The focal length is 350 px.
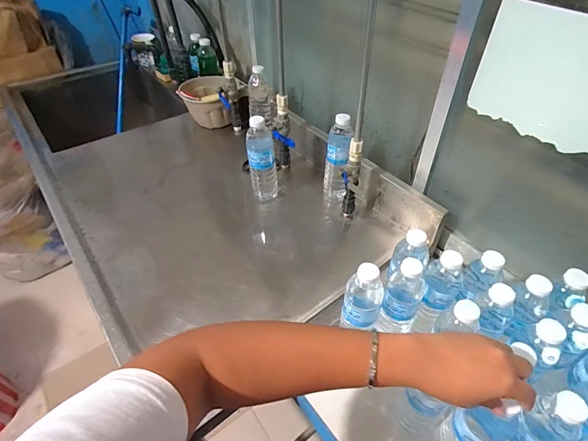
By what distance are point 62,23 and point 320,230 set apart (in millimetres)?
1339

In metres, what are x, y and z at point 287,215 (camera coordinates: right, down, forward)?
(-0.014, -0.012, 0.905)

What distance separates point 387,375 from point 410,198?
0.482 m

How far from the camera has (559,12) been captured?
1.420ft

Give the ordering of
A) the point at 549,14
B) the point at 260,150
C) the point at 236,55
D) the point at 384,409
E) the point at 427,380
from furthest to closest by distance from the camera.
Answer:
the point at 236,55
the point at 260,150
the point at 384,409
the point at 549,14
the point at 427,380

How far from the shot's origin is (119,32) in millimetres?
1531

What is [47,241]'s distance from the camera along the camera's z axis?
178.8cm

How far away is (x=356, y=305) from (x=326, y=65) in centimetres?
66.9

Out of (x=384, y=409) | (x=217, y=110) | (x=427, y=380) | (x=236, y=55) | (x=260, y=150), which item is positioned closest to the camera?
(x=427, y=380)

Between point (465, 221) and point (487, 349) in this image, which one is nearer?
point (487, 349)

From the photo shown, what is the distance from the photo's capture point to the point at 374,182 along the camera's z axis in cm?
79.8

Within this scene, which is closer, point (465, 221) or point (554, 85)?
point (554, 85)

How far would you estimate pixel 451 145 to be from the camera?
0.656 m

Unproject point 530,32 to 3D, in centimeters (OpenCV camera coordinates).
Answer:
(33.3, -26.5, 46.8)

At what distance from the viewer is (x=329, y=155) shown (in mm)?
784

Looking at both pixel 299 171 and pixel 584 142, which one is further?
pixel 299 171

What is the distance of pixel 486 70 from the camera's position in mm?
542

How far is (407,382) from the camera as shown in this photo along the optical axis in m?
0.321

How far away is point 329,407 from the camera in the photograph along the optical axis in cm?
55.0

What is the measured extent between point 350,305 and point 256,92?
2.258 feet

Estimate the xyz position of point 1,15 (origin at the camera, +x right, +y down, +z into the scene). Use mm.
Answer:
(-930, -654, 1188)

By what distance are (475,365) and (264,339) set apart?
204 millimetres

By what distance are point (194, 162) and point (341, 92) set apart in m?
0.987
